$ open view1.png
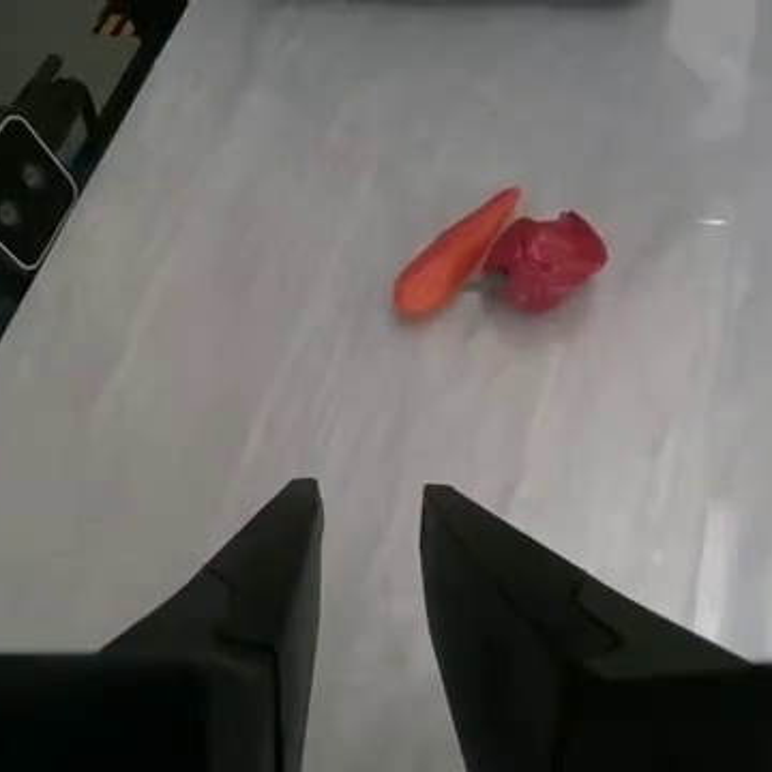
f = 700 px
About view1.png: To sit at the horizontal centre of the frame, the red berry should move left.
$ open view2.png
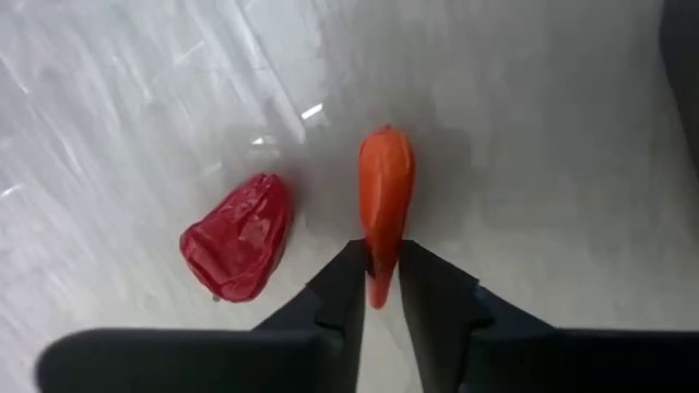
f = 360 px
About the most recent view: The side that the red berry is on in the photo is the left.
